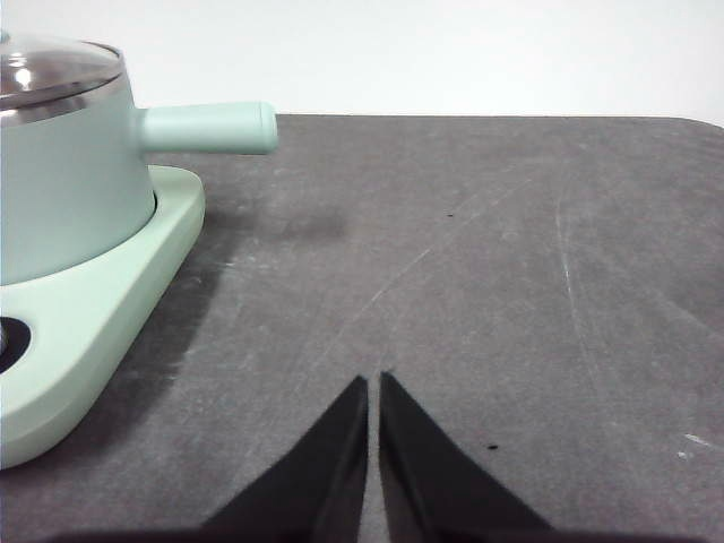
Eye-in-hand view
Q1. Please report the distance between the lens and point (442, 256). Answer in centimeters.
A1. 39.9 cm

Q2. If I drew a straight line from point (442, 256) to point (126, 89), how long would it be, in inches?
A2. 9.5 in

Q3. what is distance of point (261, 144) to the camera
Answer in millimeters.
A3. 308 mm

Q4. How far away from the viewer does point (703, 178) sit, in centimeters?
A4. 53.3 cm

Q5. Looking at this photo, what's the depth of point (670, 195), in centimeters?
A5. 49.7 cm

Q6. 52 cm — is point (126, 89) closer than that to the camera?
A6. yes

